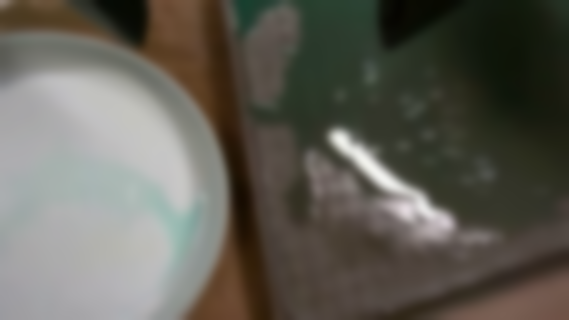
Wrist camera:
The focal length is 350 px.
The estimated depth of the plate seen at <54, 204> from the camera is 20 cm.
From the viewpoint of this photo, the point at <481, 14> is 33 cm away.
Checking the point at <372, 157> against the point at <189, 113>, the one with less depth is the point at <189, 113>.
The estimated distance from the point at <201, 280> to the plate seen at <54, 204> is 10 cm.
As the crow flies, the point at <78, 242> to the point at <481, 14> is 37 cm.
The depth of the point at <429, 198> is 29 cm.
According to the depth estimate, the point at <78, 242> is 20 cm from the camera.
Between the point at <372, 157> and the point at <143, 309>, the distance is 19 cm.
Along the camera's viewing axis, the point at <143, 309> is 20 cm out.
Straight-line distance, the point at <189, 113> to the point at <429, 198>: 20 cm.
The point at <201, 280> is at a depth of 20 cm.
